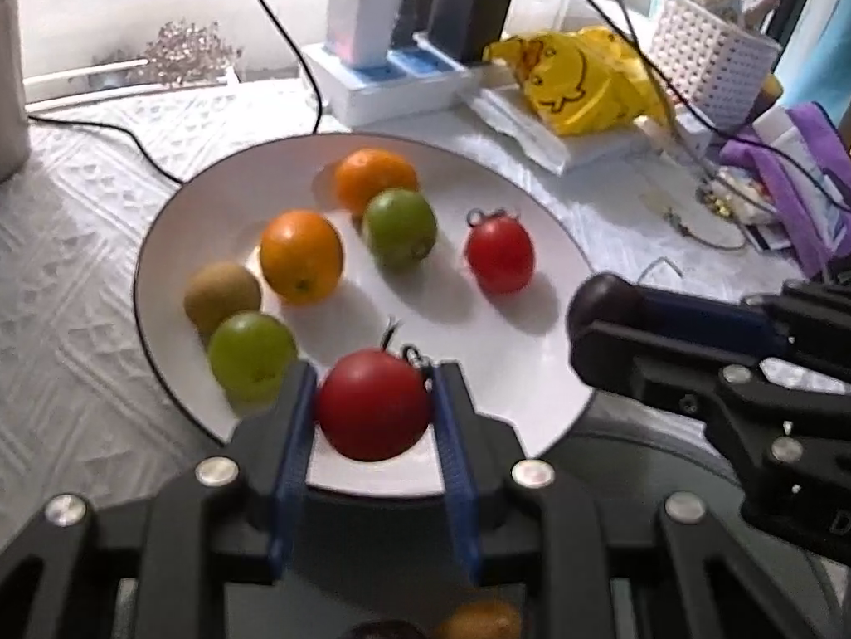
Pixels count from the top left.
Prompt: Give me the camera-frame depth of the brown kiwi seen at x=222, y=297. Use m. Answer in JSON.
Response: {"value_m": 0.168}

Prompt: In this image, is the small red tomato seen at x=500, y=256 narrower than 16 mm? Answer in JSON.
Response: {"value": false}

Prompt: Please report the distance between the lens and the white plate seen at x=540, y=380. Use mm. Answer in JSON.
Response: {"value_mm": 178}

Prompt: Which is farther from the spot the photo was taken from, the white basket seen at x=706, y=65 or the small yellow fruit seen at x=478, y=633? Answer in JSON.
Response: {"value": "white basket"}

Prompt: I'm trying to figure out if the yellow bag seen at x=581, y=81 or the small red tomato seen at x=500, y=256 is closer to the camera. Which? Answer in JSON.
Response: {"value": "small red tomato"}

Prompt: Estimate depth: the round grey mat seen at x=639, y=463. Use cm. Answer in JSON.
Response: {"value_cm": 16.9}

